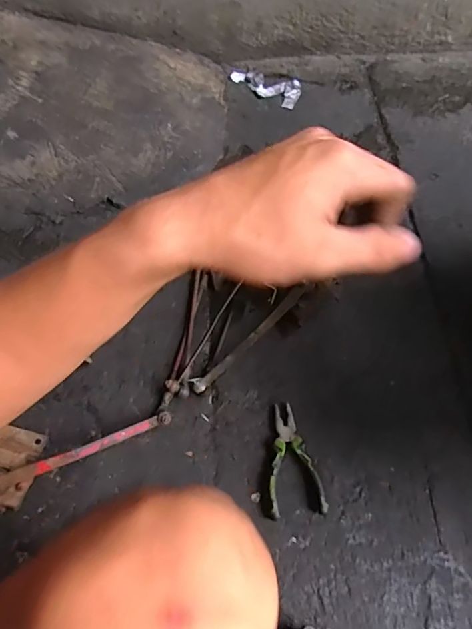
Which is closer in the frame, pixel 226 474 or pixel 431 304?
pixel 226 474

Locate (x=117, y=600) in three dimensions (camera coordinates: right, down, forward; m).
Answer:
(-0.045, 0.109, 0.170)

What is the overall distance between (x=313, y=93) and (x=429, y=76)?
0.284 metres

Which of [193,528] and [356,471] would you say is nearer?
[193,528]

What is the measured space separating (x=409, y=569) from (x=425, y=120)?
0.875 meters

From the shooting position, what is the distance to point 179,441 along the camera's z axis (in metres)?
0.652

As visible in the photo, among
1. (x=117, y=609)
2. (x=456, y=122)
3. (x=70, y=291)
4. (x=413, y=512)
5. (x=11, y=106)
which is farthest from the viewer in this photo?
(x=456, y=122)

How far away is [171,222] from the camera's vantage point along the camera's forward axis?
0.204 metres

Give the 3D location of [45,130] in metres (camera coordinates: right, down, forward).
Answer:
(-0.375, -0.360, 0.874)

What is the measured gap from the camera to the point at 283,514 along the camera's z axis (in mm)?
609

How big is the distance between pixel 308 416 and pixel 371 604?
0.245m

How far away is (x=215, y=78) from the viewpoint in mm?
1022

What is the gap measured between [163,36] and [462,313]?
34.10 inches

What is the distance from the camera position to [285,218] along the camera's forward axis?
19.9 centimetres

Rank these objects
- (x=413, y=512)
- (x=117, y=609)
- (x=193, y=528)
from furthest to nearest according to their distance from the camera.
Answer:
(x=413, y=512)
(x=193, y=528)
(x=117, y=609)

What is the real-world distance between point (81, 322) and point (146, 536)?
0.355 feet

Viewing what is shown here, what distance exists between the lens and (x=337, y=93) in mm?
1014

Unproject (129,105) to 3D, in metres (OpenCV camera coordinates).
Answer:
(-0.210, -0.413, 0.880)

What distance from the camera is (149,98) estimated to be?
34.78 inches

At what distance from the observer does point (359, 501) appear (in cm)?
61.7

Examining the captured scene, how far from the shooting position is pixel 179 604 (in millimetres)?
171

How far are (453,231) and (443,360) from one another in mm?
280

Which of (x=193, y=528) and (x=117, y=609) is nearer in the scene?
(x=117, y=609)
